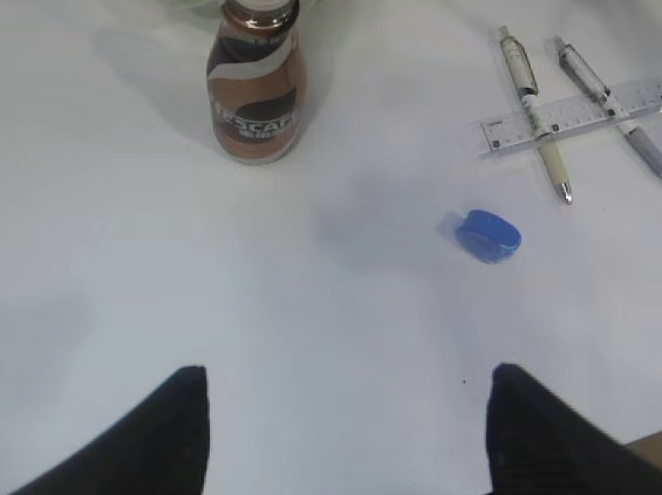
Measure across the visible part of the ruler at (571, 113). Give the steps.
Real span ≈ 3.0 cm
Edges: (568, 99), (578, 135)
Apparent span = sqrt((578 - 568)^2 + (135 - 99)^2) = 37 px
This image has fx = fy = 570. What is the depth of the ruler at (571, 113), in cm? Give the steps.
Distance = focal length * real span / apparent span = 570 * 3.0 / 37 = 46.2 cm
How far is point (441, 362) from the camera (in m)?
0.385
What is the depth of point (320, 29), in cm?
43.5
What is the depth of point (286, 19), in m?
0.279
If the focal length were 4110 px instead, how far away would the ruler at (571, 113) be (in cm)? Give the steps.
Distance = focal length * real span / apparent span = 4110 * 3.0 / 37 = 333.2 cm
